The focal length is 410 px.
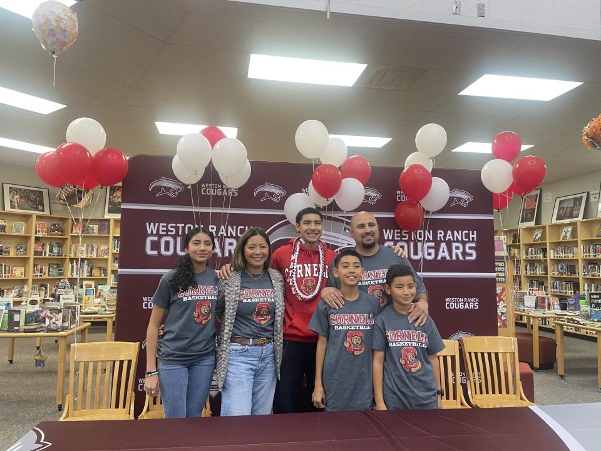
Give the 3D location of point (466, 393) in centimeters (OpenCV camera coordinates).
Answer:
(142, 143, 348)

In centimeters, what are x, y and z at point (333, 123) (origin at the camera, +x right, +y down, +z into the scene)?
(47, -146, 583)

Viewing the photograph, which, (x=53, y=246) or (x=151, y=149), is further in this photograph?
(x=53, y=246)

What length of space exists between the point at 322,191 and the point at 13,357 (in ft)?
17.6

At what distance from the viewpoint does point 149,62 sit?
4117 mm

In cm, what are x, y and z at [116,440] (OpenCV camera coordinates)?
(-62, 73, 138)

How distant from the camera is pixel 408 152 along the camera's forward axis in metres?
7.22

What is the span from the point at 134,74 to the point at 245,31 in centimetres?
151

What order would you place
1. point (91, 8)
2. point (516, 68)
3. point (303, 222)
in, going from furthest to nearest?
1. point (516, 68)
2. point (91, 8)
3. point (303, 222)

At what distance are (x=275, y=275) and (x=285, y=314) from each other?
11.6 inches

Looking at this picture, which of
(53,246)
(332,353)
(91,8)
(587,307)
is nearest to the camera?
(332,353)

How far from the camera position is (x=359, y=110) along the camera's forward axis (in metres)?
5.35

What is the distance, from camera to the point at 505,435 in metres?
1.46

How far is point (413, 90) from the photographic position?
4.79 metres

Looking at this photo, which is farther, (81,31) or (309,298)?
(81,31)

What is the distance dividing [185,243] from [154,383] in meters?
0.80

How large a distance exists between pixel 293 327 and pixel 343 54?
109 inches

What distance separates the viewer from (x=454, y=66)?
13.8ft

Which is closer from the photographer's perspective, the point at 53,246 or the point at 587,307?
the point at 587,307

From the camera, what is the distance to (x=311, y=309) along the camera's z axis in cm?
250

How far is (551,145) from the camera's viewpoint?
679 centimetres

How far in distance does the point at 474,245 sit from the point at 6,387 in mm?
5100

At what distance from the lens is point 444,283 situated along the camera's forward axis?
356 centimetres
